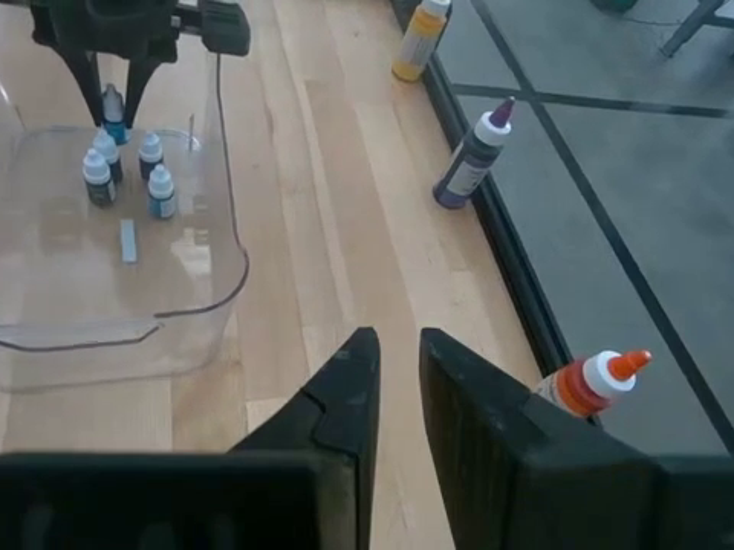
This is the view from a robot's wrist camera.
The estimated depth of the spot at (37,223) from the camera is 35.1 cm.
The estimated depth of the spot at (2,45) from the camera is 42.5 cm.
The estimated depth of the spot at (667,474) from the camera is 3.8 cm.
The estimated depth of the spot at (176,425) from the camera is 31.2 cm.
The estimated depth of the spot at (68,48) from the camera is 31.0 cm.
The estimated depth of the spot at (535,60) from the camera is 242.5 cm.
